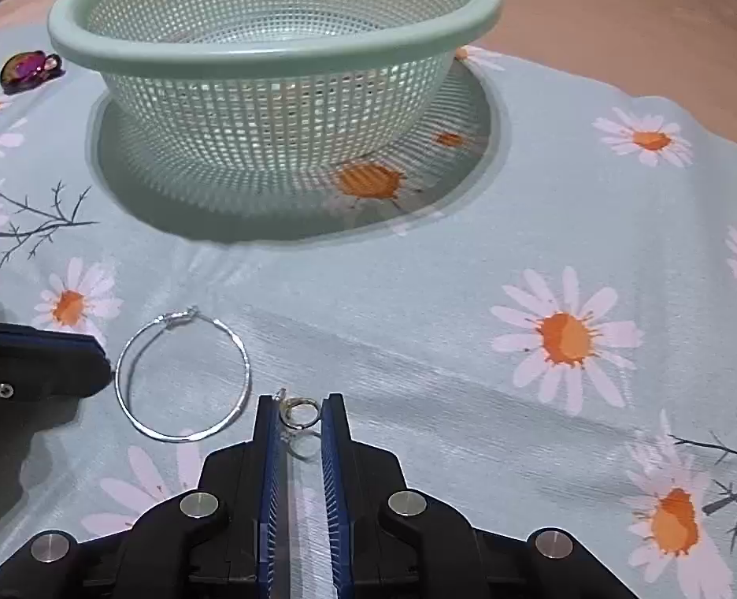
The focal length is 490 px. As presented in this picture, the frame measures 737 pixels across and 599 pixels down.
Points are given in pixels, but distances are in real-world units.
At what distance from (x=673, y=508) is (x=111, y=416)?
0.581 feet

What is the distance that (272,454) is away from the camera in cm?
9.5

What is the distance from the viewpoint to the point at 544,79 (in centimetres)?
25.2

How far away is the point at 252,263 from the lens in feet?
0.551

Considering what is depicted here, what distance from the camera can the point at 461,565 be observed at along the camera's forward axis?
0.218 ft

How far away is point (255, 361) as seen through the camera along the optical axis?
0.478 feet

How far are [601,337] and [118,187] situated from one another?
7.97 inches

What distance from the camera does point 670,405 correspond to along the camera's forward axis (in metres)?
0.136

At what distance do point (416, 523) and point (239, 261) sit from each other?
11.9 centimetres

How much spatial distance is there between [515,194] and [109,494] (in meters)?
0.184

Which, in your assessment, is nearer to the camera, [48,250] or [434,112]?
[48,250]

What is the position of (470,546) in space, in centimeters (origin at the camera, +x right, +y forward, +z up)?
(1.8, 7.1, -4.0)

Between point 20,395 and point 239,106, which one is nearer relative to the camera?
point 20,395

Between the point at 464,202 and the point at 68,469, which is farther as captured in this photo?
the point at 464,202

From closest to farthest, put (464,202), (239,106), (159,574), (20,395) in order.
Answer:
(159,574)
(20,395)
(239,106)
(464,202)

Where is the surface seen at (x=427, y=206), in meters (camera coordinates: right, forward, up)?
(0.024, 0.189, 0.036)

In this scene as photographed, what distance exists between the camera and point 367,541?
0.241ft

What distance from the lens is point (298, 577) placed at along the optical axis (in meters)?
0.107

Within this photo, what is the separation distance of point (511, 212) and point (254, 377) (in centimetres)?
11.8

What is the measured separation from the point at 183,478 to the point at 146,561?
0.065 meters

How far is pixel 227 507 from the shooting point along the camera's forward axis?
0.076 metres

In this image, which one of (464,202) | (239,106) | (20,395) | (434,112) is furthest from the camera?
(434,112)

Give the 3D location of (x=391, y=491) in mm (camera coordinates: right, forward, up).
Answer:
(5, 86, -36)
